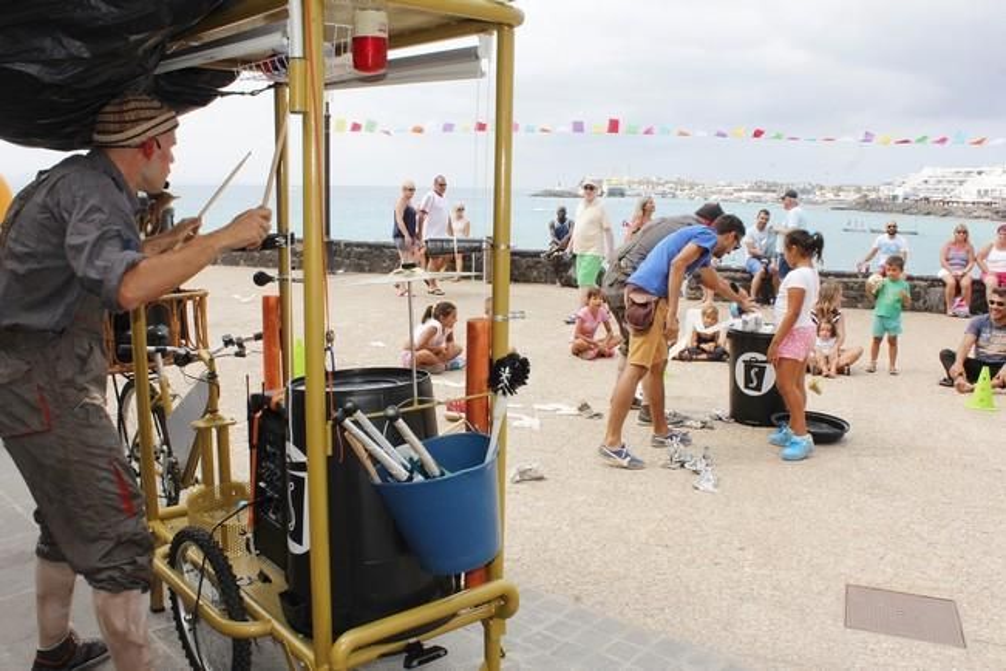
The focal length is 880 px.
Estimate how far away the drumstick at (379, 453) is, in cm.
239.1
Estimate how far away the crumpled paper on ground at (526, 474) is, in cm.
535.9
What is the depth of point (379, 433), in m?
2.438
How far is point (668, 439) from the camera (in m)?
6.098
